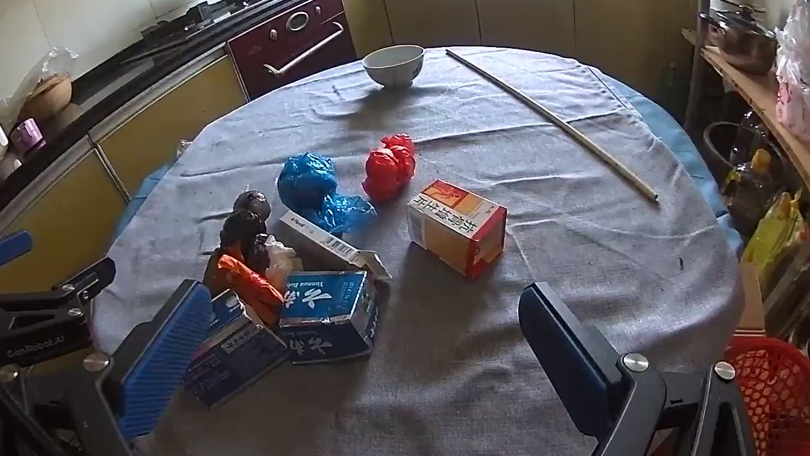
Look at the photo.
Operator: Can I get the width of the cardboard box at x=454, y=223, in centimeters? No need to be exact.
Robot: 7 centimeters
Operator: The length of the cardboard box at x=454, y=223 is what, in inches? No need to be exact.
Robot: 4 inches
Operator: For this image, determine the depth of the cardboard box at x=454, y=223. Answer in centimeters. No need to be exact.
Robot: 31 centimeters
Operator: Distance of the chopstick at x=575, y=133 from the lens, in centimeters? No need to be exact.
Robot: 43 centimeters
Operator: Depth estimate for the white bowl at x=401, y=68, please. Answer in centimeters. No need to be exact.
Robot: 63 centimeters
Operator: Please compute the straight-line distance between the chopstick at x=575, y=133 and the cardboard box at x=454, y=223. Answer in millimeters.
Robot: 256 millimeters
